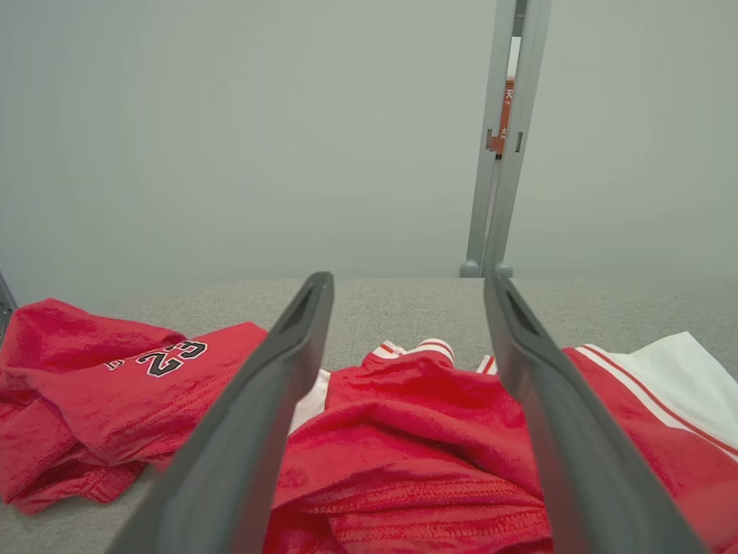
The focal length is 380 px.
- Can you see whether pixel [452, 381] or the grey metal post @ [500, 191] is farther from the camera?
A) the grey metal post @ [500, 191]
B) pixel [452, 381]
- A)
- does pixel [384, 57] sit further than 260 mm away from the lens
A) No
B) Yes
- B)
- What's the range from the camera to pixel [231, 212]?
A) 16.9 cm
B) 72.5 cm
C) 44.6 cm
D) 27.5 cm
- B)
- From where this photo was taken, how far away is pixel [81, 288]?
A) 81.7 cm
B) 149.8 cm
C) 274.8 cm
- A)
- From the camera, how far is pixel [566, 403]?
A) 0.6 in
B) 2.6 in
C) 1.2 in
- B)
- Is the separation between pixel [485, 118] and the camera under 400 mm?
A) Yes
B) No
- B)
